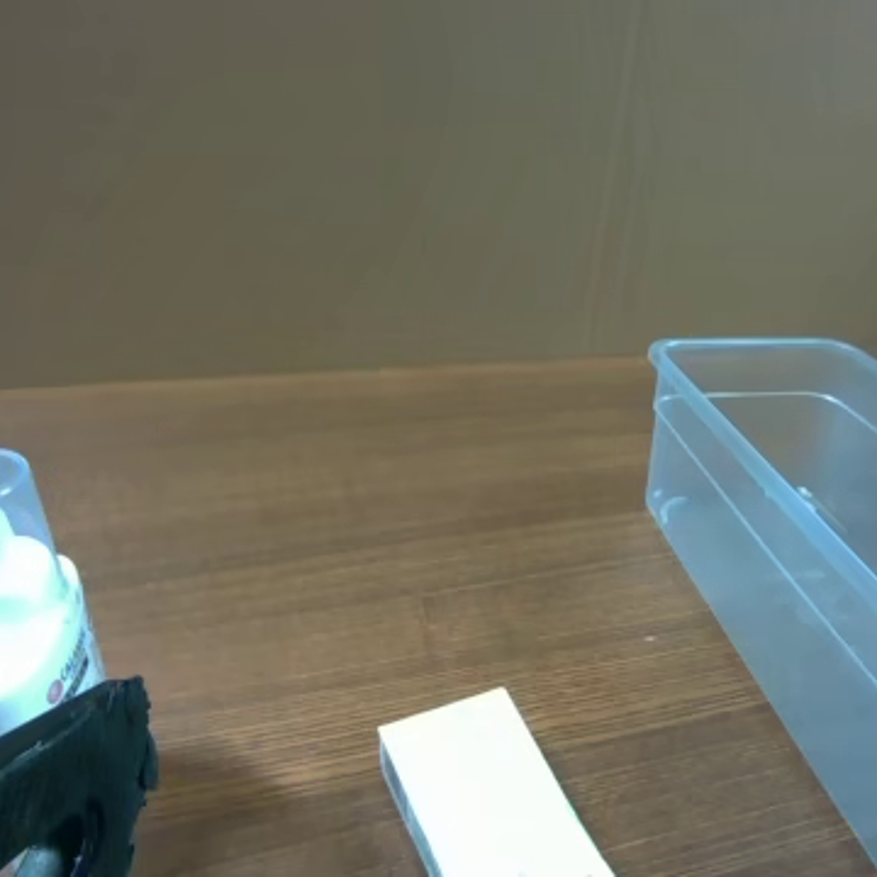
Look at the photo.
[request] My fingers vs the container at <841, 503>: how far apart, left to right? (in cm) Digits only. Count right as positive.
[reply] +18.3
[request] find the forward offset of the white bottle from the fingertips along the approach axis
(in cm) Digits only.
[reply] 9.1
[request] Should the hand be moved left or right to match up with the white bottle?
[reply] left
[request] What depth would a depth sensor at the camera report for the container at <841, 503>? (in cm) Digits only.
[reply] 47.5
